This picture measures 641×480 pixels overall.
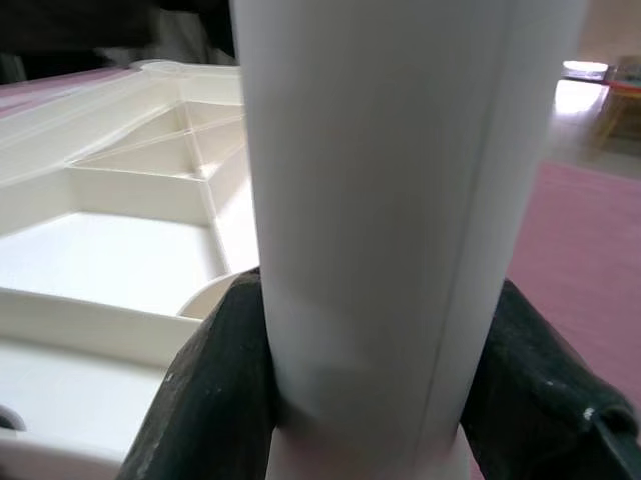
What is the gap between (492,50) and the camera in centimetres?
4.7

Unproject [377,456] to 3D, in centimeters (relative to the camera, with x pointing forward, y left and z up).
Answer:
(6.5, -0.9, -3.6)

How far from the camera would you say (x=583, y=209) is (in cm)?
30.7

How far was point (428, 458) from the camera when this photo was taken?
2.65 inches

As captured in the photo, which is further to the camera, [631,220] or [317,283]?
[631,220]

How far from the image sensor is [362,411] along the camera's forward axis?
0.198 ft

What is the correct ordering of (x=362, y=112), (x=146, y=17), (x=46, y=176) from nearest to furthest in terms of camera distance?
(x=362, y=112), (x=46, y=176), (x=146, y=17)

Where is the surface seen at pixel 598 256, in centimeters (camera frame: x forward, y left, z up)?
(25.6, -17.8, -1.3)

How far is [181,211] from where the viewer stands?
0.246 m

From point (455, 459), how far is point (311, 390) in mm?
31

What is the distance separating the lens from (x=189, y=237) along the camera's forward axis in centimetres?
23.9

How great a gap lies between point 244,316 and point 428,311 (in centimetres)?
2.9

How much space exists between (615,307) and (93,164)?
31.9cm

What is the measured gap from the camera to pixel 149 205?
24.6cm

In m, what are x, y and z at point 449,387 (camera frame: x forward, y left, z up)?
(0.061, -0.019, -0.023)

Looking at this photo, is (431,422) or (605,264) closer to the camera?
(431,422)

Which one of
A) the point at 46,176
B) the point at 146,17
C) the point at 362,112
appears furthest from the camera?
the point at 146,17

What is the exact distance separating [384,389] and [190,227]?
0.688ft

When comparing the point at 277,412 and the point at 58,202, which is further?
the point at 58,202

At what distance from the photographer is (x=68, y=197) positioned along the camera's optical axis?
25.2 cm

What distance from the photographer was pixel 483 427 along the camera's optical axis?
64 mm

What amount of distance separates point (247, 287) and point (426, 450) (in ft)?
0.132
